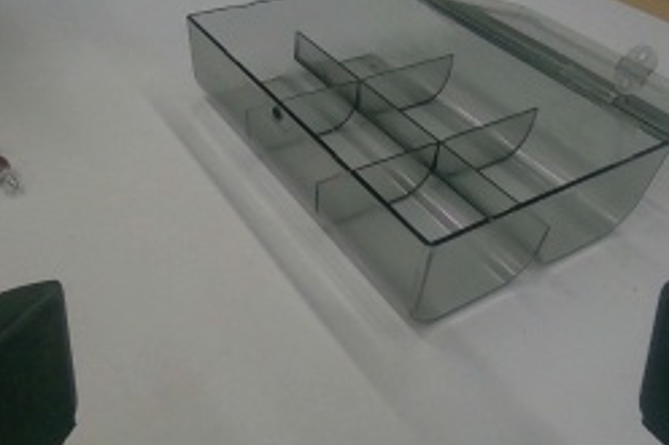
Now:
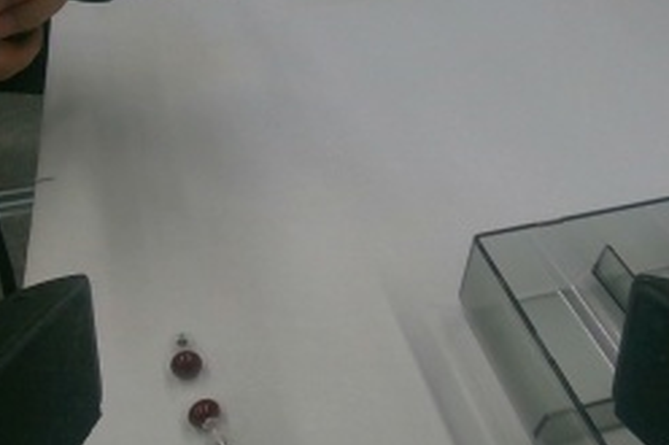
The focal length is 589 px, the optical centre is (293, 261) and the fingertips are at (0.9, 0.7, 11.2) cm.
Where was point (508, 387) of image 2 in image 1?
[236, 124]
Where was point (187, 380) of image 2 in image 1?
out of view
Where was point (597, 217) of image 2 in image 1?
[277, 1]
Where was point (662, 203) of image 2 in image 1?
out of view
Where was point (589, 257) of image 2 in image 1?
[287, 42]
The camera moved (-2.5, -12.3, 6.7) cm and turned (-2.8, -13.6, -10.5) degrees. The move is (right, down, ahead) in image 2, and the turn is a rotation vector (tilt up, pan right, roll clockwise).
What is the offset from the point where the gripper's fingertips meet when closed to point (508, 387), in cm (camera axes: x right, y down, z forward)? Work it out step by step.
In image 1: (236, 124)
Lens distortion: small
Without the rotation = (236, 124) rotated by (2.8, 13.6, 10.5) degrees = (405, 96)
Shift in y = 96 - 387 = -291 px
Pixels from centre = 96 - 261 = -165 px
Depth = (focal length × move down - pixels from centre × move ahead) / shift = (589 × (-12.3) - (-165) × 6.7) / (-291) = (-7244.7 - (-1105.5)) / (-291) = -6139.2 / (-291) = 21.1 cm
Right of the camera = (x - centre x) × depth / focal length = (508 - 293) × 21.1 / 589 = 7.7 cm
Down from the camera = (y - centre y) × depth / focal length = (387 - 261) × 21.1 / 589 = 4.5 cm
From the fingertips = (right, down, depth) - fingertips = (7.7, 4.5, 21.1) - (0.9, 0.7, 11.2) = (6.8, 3.8, 9.9) cm
Between the fingers? no
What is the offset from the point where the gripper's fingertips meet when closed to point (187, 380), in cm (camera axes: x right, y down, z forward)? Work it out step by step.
In image 1: out of view, so can't triangulate
Depth ≈ 22.0 cm
Right of the camera = (x - centre x) × depth / focal length = (187 - 293) × 22.0 / 589 = -4.0 cm
Down from the camera = (y - centre y) × depth / focal length = (380 - 261) × 22.0 / 589 = 4.4 cm
From the fingertips = (right, down, depth) - fingertips = (-4.0, 4.4, 22.0) - (0.9, 0.7, 11.2) = (-4.9, 3.7, 10.8) cm
Between the fingers? no
